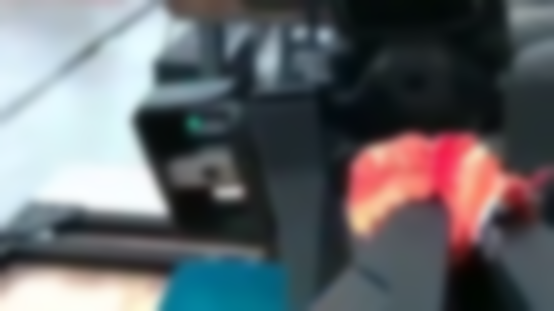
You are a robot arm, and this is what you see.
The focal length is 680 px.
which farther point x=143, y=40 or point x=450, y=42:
point x=143, y=40
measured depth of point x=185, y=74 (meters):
2.24
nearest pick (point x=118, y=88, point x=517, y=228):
point x=517, y=228
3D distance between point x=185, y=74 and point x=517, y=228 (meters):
2.20
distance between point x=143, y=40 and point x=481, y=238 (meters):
4.07
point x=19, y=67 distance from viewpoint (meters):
3.65
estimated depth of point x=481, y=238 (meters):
0.08
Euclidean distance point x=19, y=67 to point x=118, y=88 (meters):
0.60
